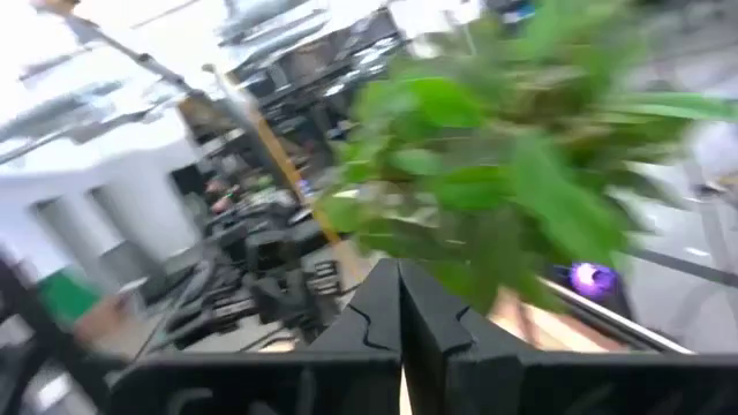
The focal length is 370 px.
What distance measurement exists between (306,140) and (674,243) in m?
1.86

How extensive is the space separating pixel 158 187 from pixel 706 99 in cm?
460.3

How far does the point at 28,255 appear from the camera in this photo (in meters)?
3.72

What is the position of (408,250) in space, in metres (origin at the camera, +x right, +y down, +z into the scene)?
(0.026, 0.024, 0.226)

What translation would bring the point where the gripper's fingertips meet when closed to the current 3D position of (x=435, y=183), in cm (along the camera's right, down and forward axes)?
(2.1, -3.1, 6.1)

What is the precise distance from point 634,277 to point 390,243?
1993 millimetres

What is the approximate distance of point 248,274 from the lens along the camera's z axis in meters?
0.50

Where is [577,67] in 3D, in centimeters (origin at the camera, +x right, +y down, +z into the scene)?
(10.0, -6.8, 17.5)

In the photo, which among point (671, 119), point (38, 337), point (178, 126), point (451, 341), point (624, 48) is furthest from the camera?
point (178, 126)

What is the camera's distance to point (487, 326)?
2.62 inches

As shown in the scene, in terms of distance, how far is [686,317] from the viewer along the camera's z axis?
143.9 cm

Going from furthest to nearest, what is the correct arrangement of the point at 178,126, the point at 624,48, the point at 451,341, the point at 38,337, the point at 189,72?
the point at 178,126 → the point at 189,72 → the point at 38,337 → the point at 624,48 → the point at 451,341

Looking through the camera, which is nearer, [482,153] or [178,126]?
[482,153]

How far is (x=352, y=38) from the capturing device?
391.4cm

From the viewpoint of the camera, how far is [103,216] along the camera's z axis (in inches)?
154.73

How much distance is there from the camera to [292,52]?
3.90 metres

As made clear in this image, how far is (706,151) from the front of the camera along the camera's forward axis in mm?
2441

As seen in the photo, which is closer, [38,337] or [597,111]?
[597,111]

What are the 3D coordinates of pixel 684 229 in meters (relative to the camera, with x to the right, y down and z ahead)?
(1.628, 0.097, 1.888)

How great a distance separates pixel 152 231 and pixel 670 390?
4.72 metres

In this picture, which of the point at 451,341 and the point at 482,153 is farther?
the point at 482,153

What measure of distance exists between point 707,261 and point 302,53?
12.018 feet

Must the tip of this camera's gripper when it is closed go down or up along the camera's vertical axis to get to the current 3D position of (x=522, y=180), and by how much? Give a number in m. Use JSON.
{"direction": "up", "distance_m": 0.032}

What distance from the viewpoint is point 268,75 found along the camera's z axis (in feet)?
12.82

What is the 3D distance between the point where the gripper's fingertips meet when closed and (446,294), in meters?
0.03

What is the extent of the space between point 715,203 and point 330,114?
6.809 feet

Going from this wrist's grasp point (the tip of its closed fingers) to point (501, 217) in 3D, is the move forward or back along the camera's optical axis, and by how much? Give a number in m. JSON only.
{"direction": "forward", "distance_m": 0.058}
